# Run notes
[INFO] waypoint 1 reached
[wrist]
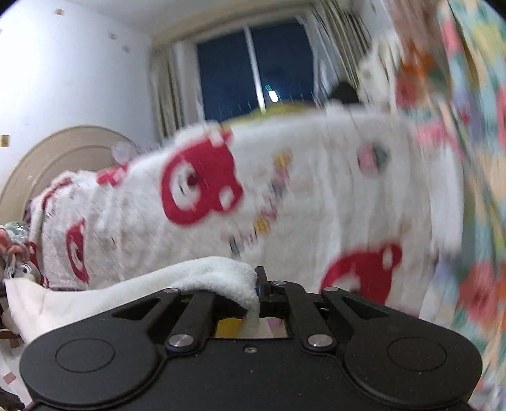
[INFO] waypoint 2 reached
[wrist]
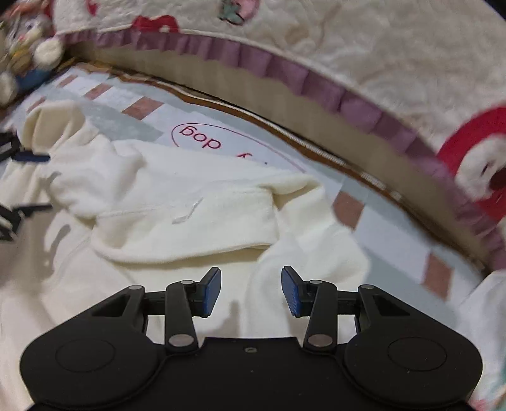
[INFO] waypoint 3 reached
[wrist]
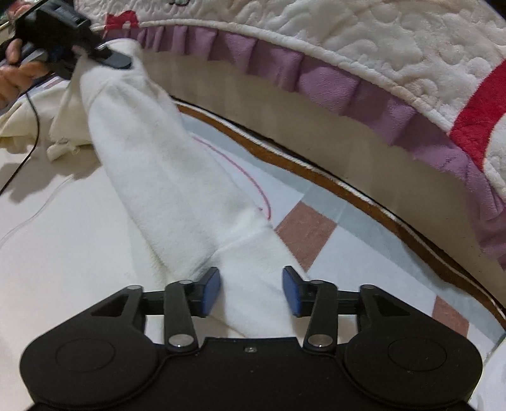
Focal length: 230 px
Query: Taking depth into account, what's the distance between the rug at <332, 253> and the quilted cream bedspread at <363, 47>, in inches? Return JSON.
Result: {"estimate_in": 7}
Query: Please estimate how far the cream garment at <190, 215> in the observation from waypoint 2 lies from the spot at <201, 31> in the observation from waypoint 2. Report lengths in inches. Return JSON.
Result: {"estimate_in": 13}
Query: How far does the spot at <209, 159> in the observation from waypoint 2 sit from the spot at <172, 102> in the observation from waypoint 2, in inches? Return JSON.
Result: {"estimate_in": 8}
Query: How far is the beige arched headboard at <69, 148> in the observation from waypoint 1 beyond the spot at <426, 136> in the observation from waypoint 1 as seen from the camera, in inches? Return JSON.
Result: {"estimate_in": 35}
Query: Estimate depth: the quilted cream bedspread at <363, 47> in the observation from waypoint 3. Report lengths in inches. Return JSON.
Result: {"estimate_in": 6}
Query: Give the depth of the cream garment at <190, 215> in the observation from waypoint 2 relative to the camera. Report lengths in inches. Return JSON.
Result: {"estimate_in": 10}
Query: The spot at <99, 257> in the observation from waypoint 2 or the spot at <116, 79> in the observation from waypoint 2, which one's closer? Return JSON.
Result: {"estimate": "spot at <99, 257> in the observation from waypoint 2"}
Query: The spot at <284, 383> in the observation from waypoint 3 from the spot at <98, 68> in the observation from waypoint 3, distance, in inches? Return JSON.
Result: {"estimate_in": 9}
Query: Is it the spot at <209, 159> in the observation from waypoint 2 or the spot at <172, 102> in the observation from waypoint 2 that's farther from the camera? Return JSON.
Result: {"estimate": "spot at <172, 102> in the observation from waypoint 2"}
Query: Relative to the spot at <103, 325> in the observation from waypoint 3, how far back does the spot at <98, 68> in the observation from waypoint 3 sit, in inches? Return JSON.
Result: {"estimate_in": 3}
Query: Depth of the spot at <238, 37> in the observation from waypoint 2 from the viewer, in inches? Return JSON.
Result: {"estimate_in": 11}
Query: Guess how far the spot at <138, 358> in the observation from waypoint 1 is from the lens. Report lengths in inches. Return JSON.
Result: {"estimate_in": 2}
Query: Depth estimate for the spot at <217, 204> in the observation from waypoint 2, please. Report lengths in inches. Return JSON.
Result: {"estimate_in": 10}
